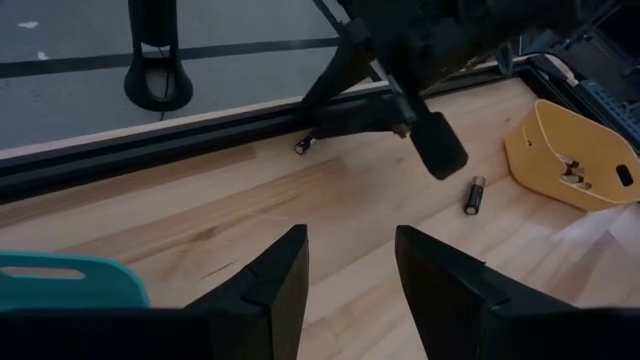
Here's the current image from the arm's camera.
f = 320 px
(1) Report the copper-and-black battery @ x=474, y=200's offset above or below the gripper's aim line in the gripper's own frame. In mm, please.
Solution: 75 down
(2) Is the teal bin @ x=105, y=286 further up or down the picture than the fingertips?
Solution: down
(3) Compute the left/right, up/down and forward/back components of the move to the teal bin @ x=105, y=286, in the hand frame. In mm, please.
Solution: 120 to the left, 50 down and 38 forward
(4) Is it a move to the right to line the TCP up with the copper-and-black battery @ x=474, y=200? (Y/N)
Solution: Y
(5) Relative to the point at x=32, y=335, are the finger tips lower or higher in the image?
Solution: higher
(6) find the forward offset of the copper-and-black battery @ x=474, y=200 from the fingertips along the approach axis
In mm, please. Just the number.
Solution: 209
